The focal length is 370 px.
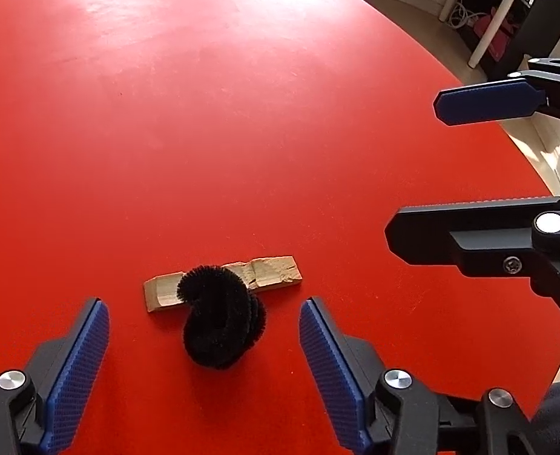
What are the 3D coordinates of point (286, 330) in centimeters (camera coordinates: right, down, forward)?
(0.3, 3.9, 13.7)

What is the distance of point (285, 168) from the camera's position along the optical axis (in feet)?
0.583

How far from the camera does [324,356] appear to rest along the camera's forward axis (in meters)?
0.098

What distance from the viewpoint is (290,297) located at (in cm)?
14.4

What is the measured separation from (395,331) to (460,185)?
0.365 feet

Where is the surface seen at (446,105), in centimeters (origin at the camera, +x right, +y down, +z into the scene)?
(8.7, -5.9, 16.9)

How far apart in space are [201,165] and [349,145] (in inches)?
3.30

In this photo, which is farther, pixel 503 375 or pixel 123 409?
pixel 503 375

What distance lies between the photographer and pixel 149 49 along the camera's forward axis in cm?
20.4

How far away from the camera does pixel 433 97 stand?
257 millimetres

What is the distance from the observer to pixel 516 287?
0.182 metres

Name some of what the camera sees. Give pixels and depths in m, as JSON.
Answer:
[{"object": "black fuzzy coil", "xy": [221, 324], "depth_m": 0.114}, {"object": "small wooden strip", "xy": [270, 272], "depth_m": 0.143}, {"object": "red worktop", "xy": [79, 94], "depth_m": 0.171}]

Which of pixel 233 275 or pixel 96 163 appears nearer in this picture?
pixel 233 275

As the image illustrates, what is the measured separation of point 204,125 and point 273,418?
0.138 metres

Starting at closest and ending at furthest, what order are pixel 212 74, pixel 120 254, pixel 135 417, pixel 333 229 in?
pixel 135 417 → pixel 120 254 → pixel 333 229 → pixel 212 74

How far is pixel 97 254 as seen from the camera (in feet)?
0.429

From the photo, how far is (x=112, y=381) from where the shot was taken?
110 mm

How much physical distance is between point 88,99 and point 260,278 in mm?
132
